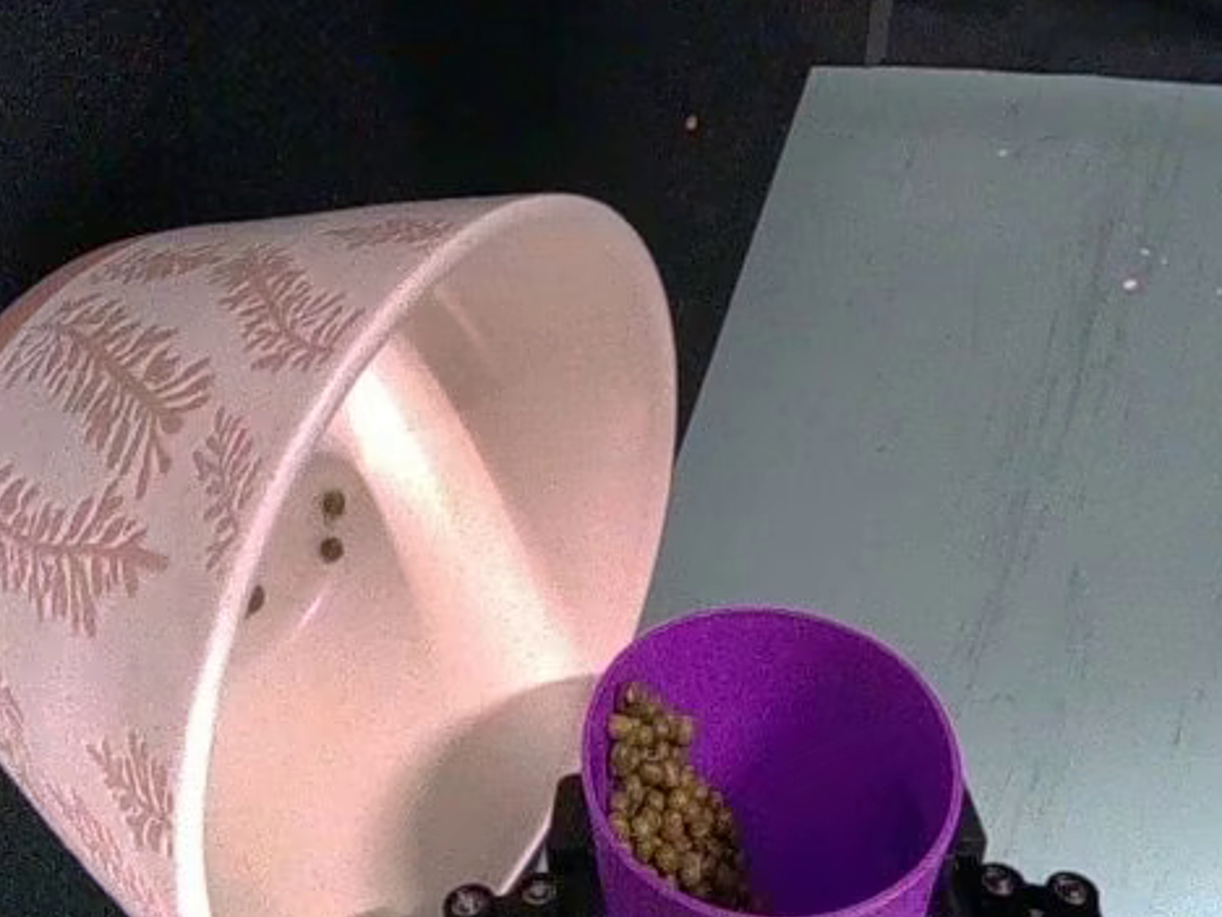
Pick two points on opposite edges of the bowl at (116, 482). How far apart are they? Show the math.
Actual span ≈ 12.5 cm
Edges: (40, 813), (643, 246)
Span in pixels = √((643 − 40)² + (813 − 246)²) = 828 px
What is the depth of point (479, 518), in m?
0.235
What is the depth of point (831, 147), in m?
0.846
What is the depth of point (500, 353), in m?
0.214
